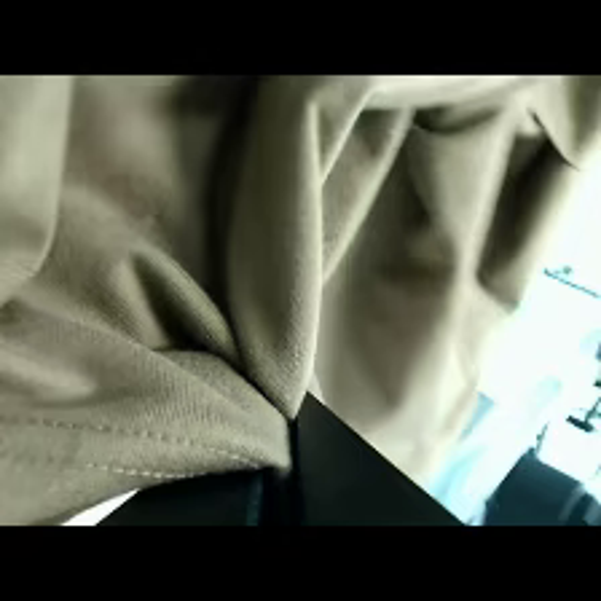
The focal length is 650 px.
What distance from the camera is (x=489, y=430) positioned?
2.127 ft

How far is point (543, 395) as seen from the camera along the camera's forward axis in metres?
0.775

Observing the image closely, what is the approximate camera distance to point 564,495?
26.04 inches

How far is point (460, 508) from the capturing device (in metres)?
0.639

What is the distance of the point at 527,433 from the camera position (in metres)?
0.735

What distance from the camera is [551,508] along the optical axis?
65.6 centimetres

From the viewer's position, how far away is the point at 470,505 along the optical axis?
0.652 m

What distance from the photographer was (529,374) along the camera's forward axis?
69.5cm

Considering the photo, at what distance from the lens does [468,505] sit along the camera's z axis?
2.120 feet
